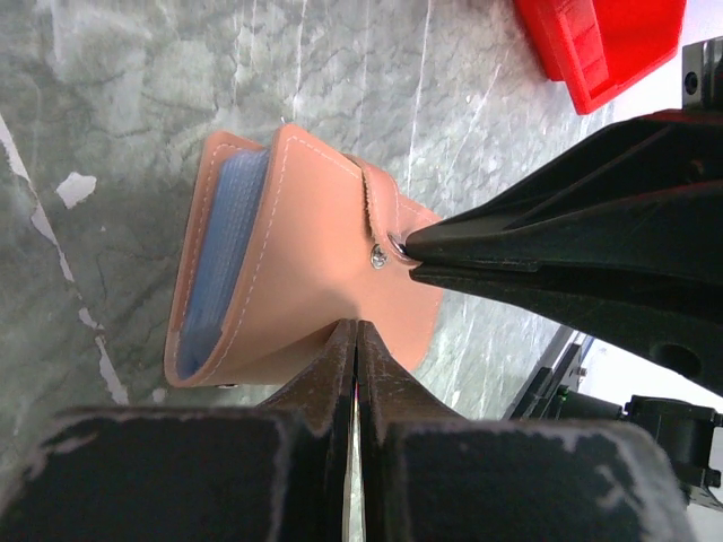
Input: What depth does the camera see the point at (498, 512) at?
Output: 2.9 cm.
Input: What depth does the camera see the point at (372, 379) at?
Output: 9.1 cm.
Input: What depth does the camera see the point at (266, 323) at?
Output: 12.0 cm.
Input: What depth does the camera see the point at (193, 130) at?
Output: 12.3 cm.
